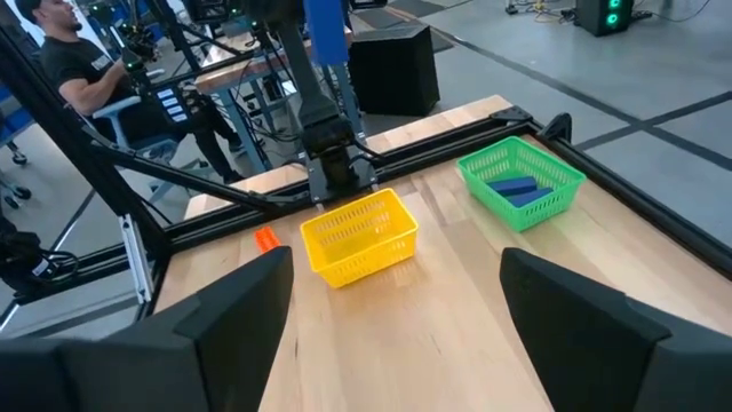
Prompt: Depth estimate for the point at [142, 82], please.
Options: 0.17 meters | 0.38 meters | 1.78 meters | 0.82 meters
Response: 1.78 meters

Prompt: What's the depth to the point at [642, 299]?
Options: 0.40 meters | 0.65 meters
Response: 0.40 meters

Prompt: I want to know how far the point at [528, 66] is from the camera.
Options: 4.49 meters | 3.02 meters | 1.36 meters | 2.02 meters
Response: 3.02 meters

Prompt: Looking at this photo, what's the depth of the point at [134, 276]?
Options: 0.62 meters | 0.35 meters
Response: 0.62 meters

Prompt: Can you tell how far the point at [540, 347] is from the camera?
Options: 0.14 meters | 0.09 meters
Response: 0.09 meters

Prompt: Could you estimate how far the point at [635, 107] is from the camera?
Options: 4.71 meters | 2.20 meters
Response: 2.20 meters

Prompt: How far are the point at [540, 347] and the point at [635, 107] from each other?
Options: 2.71 meters | 1.61 meters
Response: 2.71 meters

